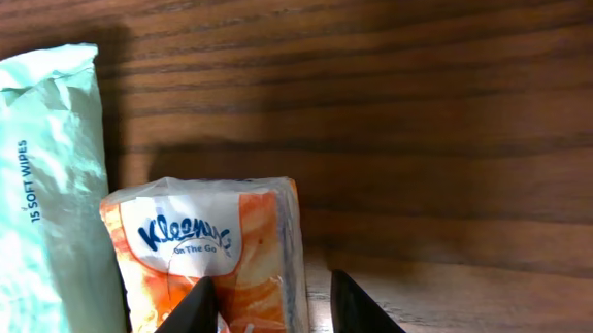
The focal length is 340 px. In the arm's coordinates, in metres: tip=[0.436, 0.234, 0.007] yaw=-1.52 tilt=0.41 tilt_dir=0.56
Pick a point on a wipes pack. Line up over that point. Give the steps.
Wipes pack: at (22, 182)
Spot straight below the gripper: (264, 303)
Gap right in the picture ≈ -0.060 m
Gap up in the picture ≈ 0.034 m
Picture right, in the arm's axes = (cos(yaw), sin(yaw)) = (cos(-1.52), sin(-1.52)) = (0.051, -0.999)
Picture up, in the arm's axes = (-sin(yaw), cos(yaw)) = (0.999, 0.051)
Move = gap right × picture right + gap up × picture up = -0.060 × (0.051, -0.999) + 0.034 × (0.999, 0.051) = (0.031, 0.062) m
New position = tip + move = (0.436, 0.234) + (0.031, 0.062) = (0.467, 0.296) m
Distance to move = √(0.031² + 0.062²) = 0.069 m
Lined up before moving (within 0.02 m)? 0.069 ≥ 0.02, so no
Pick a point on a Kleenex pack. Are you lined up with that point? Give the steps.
Kleenex pack: at (207, 244)
Spot straight below the gripper: (264, 303)
Gap right in the picture ≈ -0.012 m
Gap up in the picture ≈ 0.020 m
Picture right, in the arm's axes = (cos(yaw), sin(yaw)) = (cos(-1.52), sin(-1.52)) = (0.051, -0.999)
Picture up, in the arm's axes = (-sin(yaw), cos(yaw)) = (0.999, 0.051)
Move = gap right × picture right + gap up × picture up = -0.012 × (0.051, -0.999) + 0.020 × (0.999, 0.051) = (0.019, 0.013) m
New position = tip + move = (0.436, 0.234) + (0.019, 0.013) = (0.455, 0.247) m
Distance to move = √(0.019² + 0.013²) = 0.023 m
Lined up (within 0.02 m)? 0.023 ≥ 0.02, so no
